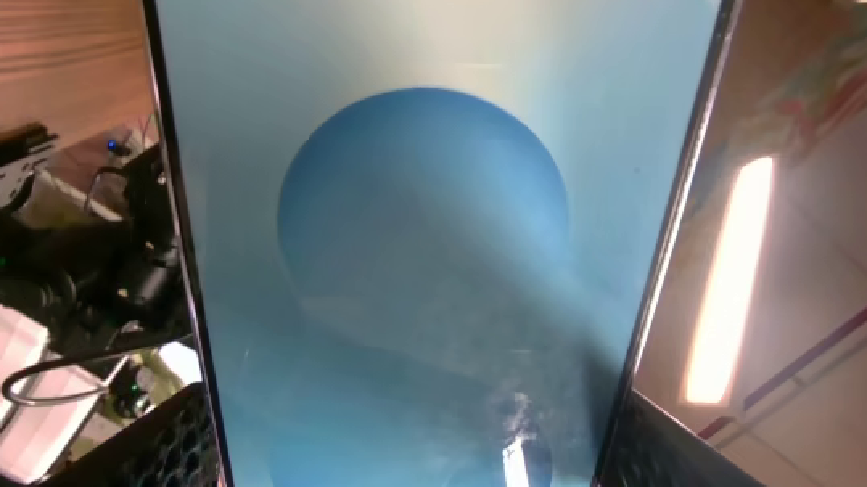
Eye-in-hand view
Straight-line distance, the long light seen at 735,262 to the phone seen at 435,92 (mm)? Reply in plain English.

As the crow flies, the long light seen at 735,262 to the phone seen at 435,92 is 2390mm.

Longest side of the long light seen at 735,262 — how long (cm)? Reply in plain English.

The overall length of the long light seen at 735,262 works out to 105.1cm.

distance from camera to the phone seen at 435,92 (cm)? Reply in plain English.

Along the camera's viewing axis, the phone seen at 435,92 is 6.6cm out.

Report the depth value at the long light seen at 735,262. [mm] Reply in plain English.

The distance from the camera to the long light seen at 735,262 is 2071mm.

